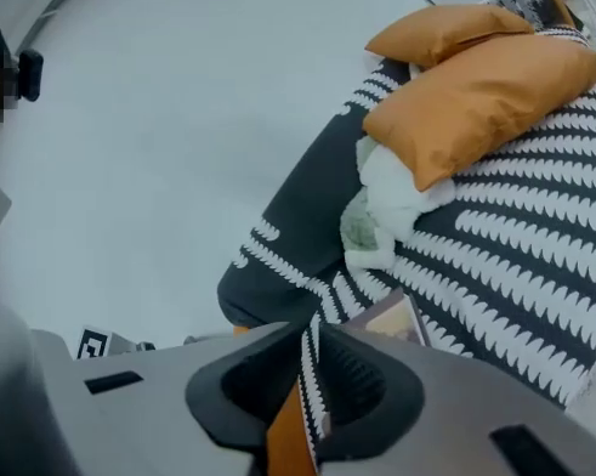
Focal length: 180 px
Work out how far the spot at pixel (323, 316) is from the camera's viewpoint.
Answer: 51.1 cm
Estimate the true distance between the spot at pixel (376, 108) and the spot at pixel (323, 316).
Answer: 60.5 cm
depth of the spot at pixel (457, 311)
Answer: 20.1 cm
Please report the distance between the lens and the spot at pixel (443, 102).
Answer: 21.4 cm
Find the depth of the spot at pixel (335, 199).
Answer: 53.9 cm
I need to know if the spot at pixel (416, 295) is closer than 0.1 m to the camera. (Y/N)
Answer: N
